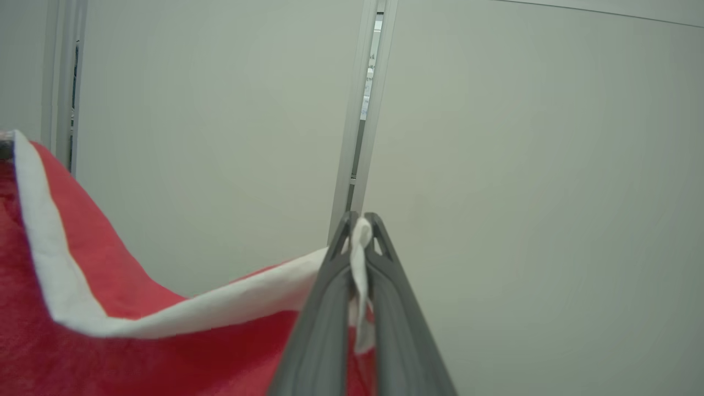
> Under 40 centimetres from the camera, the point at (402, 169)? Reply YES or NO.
NO
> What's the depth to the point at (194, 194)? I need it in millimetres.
I'd estimate 862 millimetres.
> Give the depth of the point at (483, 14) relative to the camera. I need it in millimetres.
I'd estimate 652 millimetres.
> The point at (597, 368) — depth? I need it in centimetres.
Its depth is about 64.4 centimetres.
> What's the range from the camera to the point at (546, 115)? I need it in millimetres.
About 637 millimetres from the camera.
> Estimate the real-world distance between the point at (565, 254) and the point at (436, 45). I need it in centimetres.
Around 60.7 centimetres, point to point.
